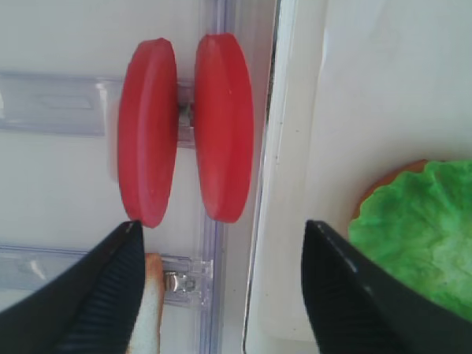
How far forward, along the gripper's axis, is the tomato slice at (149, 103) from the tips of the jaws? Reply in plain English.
2.7 cm in the pointing direction.
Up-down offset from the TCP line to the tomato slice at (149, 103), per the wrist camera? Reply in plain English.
3.6 cm up relative to the gripper axis.
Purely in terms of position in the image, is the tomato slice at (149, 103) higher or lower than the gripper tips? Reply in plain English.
The tomato slice at (149, 103) is higher in the image.
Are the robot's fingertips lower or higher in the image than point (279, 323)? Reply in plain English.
The robot's fingertips are higher in the image.
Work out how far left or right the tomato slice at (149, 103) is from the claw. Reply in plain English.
It's 2.5 cm left.
